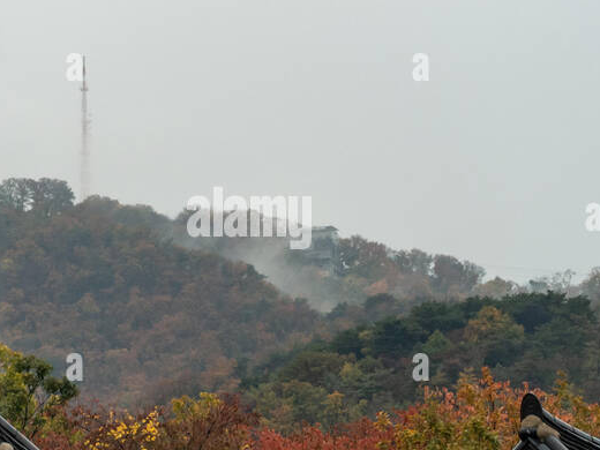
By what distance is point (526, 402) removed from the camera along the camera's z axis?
14.9m

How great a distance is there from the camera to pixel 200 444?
52401mm

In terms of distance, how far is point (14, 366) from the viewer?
58.0 metres

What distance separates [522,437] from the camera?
15471 millimetres

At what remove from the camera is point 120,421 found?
186ft

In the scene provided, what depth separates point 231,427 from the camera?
54542mm

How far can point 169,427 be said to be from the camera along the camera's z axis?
53.3m
